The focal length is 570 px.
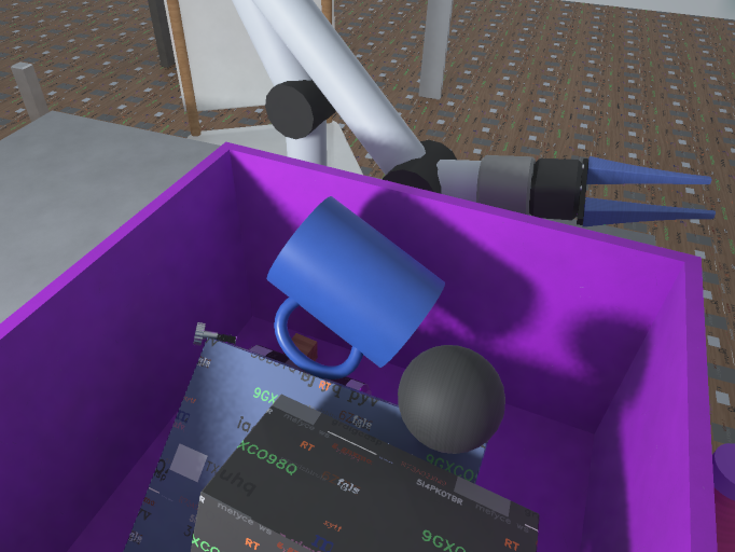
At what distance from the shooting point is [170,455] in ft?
1.371

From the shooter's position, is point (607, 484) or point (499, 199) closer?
point (607, 484)

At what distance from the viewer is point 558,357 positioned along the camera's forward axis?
51.3 centimetres

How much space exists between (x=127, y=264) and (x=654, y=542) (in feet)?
1.252

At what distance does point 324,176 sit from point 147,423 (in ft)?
0.898

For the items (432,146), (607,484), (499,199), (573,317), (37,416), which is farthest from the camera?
(432,146)

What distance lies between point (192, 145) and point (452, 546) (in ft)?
2.671

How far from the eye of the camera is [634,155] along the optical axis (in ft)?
8.165

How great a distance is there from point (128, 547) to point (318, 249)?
255mm

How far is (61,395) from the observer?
397mm

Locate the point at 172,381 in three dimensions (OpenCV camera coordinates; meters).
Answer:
(-0.183, 0.099, 0.531)

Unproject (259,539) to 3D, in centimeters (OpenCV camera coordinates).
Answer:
(-5.6, 13.5, 29.2)

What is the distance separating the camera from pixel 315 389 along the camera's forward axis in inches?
16.08

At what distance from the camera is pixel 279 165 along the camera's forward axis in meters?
0.498

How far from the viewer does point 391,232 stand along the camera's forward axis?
0.497m

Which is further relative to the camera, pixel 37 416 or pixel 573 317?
pixel 573 317

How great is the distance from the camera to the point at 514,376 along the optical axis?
550mm
